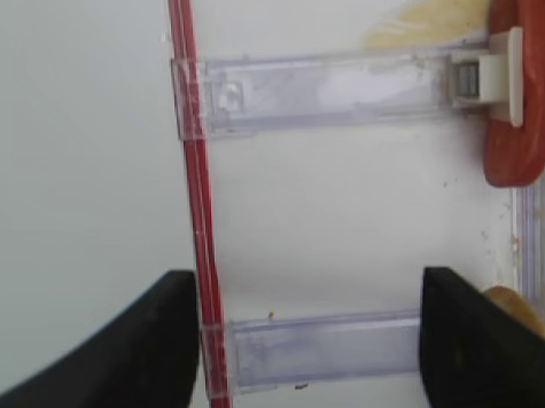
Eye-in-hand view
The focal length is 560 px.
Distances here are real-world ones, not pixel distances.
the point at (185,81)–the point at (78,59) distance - 5 centimetres.
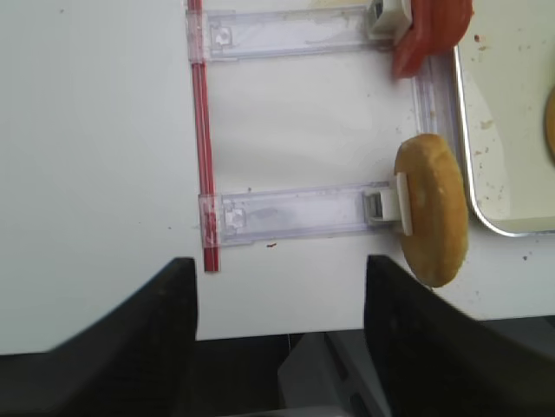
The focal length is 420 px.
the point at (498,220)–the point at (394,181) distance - 8 centimetres.
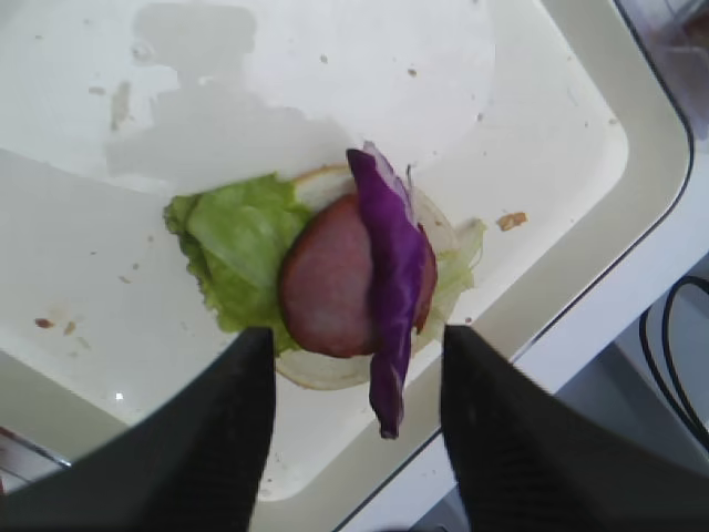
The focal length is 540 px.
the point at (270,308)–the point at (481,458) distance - 12 centimetres.
